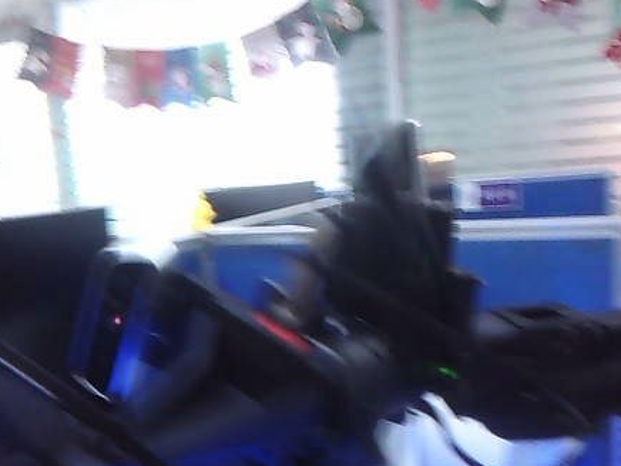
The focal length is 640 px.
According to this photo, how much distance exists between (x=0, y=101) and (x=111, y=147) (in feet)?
2.03

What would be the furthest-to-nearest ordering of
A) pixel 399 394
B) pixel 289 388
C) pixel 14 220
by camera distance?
pixel 14 220 → pixel 399 394 → pixel 289 388

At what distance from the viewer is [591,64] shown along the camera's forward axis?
198.5cm

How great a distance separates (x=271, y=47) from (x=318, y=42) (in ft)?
0.60

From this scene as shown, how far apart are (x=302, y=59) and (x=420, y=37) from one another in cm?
42.5

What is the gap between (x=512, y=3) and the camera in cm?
205.5

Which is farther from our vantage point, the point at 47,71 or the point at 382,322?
the point at 47,71

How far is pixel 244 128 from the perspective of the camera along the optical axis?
8.044 feet

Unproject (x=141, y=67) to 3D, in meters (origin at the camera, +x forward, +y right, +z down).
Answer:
(2.586, -0.670, -0.656)

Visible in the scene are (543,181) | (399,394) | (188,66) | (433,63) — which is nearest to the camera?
(399,394)

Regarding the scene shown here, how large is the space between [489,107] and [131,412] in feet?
6.74

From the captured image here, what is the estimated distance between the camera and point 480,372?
316 mm

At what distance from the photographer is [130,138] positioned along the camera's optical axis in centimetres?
264.5

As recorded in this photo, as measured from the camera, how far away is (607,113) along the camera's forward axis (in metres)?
1.98

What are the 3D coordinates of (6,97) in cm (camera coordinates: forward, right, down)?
(285.8, -133.8, -59.5)

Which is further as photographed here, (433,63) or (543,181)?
(433,63)

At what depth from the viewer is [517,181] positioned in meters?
1.98

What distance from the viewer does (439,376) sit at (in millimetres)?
323

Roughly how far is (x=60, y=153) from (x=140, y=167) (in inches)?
15.70

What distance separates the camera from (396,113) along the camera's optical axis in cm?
223.2

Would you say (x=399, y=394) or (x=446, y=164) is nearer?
(x=399, y=394)

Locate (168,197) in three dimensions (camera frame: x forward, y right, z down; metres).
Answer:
(2.609, -0.573, -0.144)

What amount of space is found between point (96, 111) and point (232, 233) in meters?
1.89
